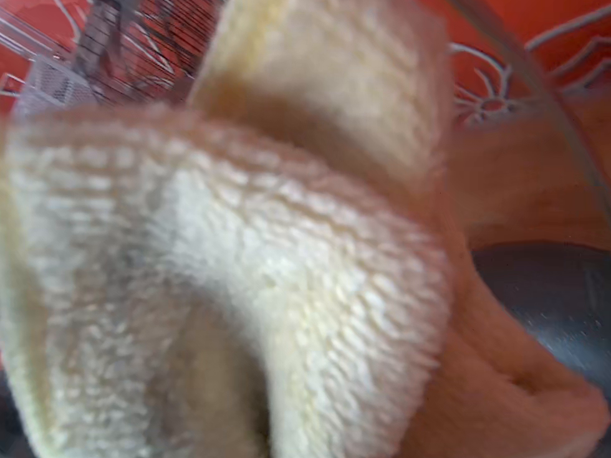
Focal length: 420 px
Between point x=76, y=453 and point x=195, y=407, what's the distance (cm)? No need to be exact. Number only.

2

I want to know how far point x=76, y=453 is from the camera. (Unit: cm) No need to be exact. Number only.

6

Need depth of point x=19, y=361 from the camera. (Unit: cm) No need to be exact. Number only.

6

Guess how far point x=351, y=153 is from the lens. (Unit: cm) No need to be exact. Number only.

6

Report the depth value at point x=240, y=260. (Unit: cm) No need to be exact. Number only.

6

